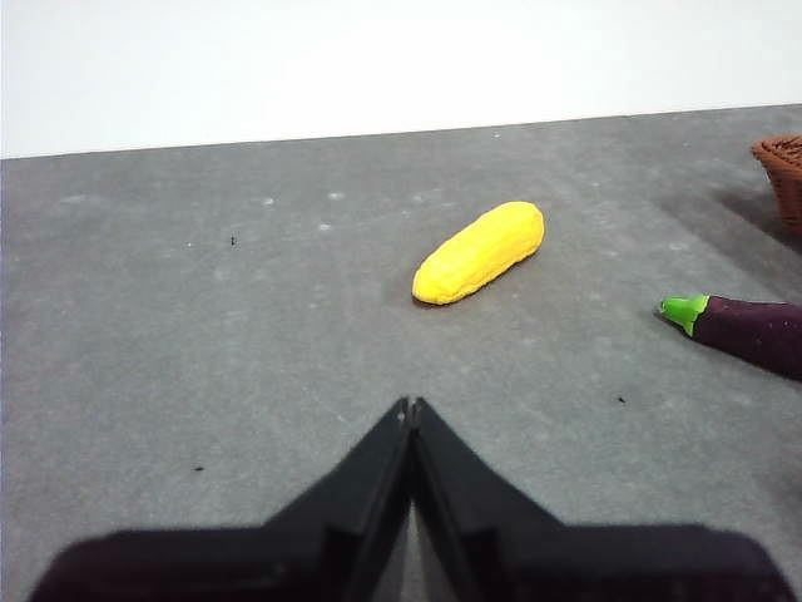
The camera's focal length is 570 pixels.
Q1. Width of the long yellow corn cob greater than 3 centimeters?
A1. Yes

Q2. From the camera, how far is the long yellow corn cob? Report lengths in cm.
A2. ~38.3 centimeters

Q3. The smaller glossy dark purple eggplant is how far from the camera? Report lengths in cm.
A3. ~32.3 centimeters

